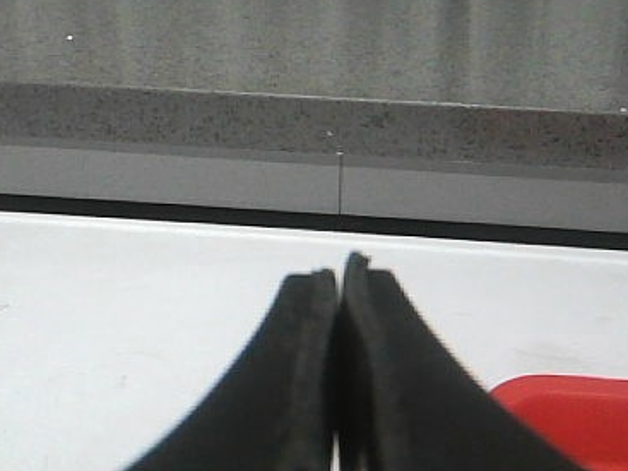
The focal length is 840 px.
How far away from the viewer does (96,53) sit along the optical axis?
2.024 feet

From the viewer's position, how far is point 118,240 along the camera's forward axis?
0.564 metres

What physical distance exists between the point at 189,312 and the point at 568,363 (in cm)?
21.1

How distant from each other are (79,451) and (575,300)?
0.951 ft

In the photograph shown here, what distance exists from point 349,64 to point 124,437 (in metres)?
0.314

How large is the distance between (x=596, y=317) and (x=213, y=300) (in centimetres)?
22.3

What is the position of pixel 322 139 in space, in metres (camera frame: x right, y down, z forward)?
(0.006, -0.063, 0.547)

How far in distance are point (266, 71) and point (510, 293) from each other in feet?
0.745

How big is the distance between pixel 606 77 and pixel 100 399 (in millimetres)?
393

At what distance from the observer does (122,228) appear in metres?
0.581

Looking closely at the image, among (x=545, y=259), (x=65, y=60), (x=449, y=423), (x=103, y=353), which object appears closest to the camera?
(x=449, y=423)

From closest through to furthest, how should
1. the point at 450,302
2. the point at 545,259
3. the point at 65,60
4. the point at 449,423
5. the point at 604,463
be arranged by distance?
the point at 449,423, the point at 604,463, the point at 450,302, the point at 545,259, the point at 65,60

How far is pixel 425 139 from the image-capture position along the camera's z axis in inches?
21.17

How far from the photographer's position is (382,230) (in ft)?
1.924

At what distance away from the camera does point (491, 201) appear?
22.21 inches

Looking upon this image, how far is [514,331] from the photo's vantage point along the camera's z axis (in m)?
0.479

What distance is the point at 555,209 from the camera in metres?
0.563

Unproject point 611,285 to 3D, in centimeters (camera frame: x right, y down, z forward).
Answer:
(18.4, 3.0, 52.3)

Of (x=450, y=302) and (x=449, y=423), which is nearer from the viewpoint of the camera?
(x=449, y=423)

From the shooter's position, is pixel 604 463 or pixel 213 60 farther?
pixel 213 60

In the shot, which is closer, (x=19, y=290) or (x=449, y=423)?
(x=449, y=423)

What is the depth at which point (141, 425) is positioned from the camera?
1.342ft

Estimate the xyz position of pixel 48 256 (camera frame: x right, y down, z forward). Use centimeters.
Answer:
(-16.9, 1.2, 54.7)
